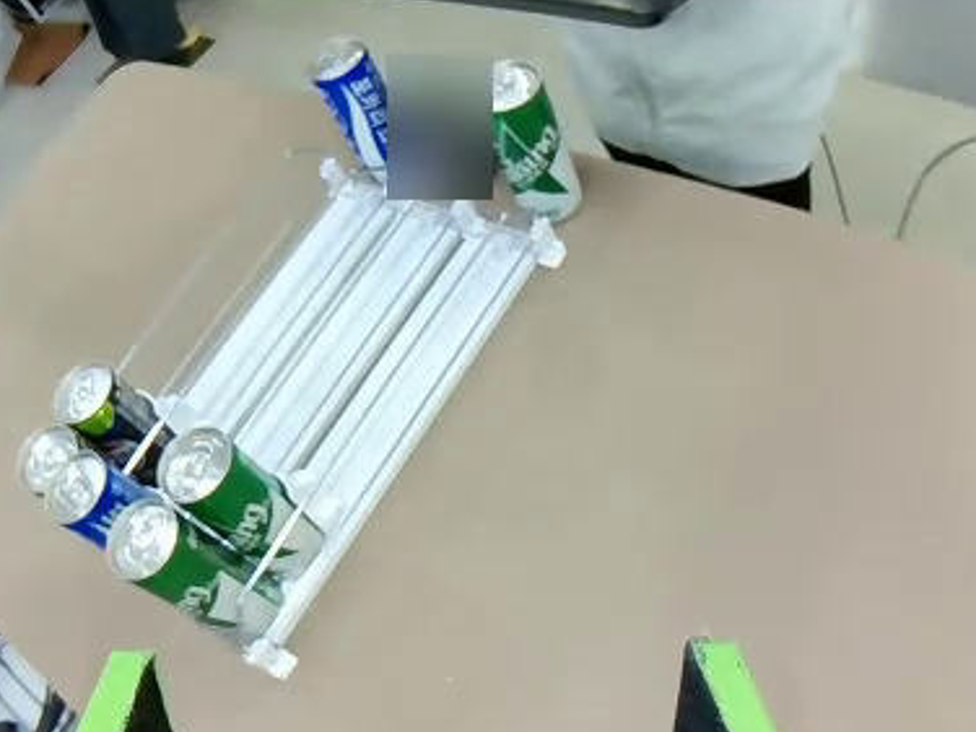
### Jaw opening for the green can seen at x=203, y=476? Report lengths in cm. Answer in JSON.
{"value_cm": 4.8}

### Quick one: depth of the green can seen at x=203, y=476? Report lengths in cm. Answer in JSON.
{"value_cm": 54.2}

